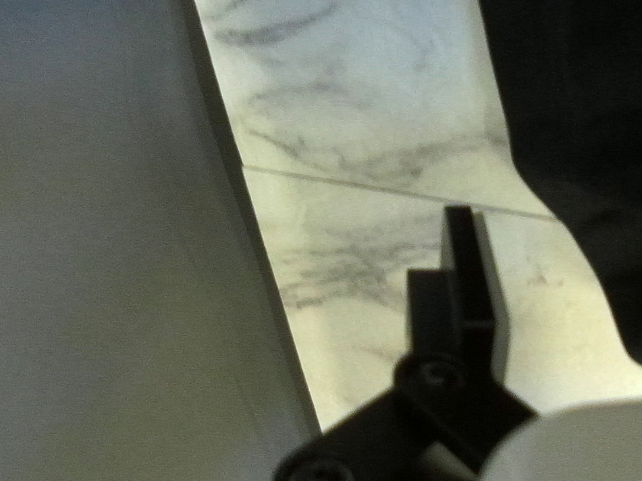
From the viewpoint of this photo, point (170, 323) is 0.299 meters away.
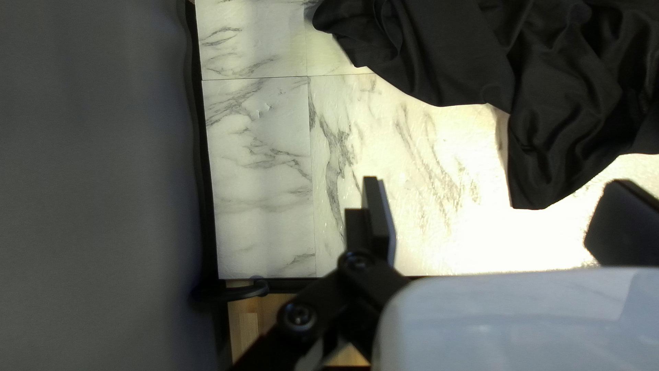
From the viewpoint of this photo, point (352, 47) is 0.521 meters away.
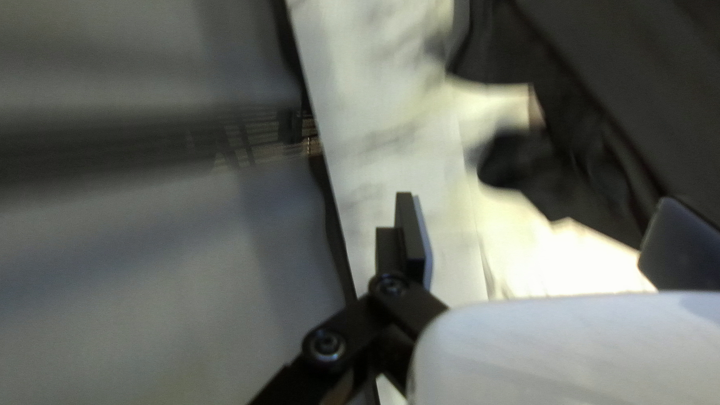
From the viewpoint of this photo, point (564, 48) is 0.351 meters away.
